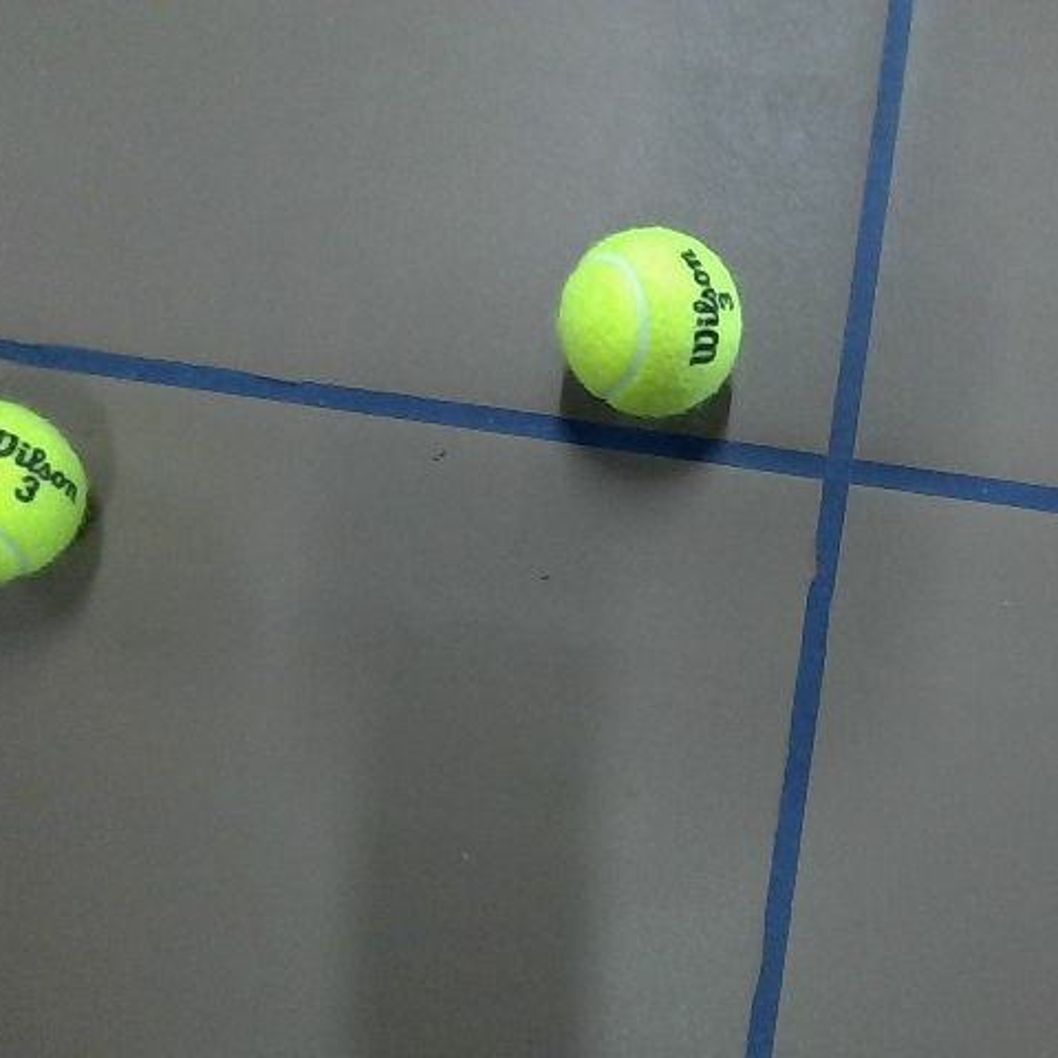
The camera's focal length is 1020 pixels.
| estimated width of the ball at [651, 303] | 0.065 m |
| the ball at [651, 303] depth from viewpoint | 0.347 m |
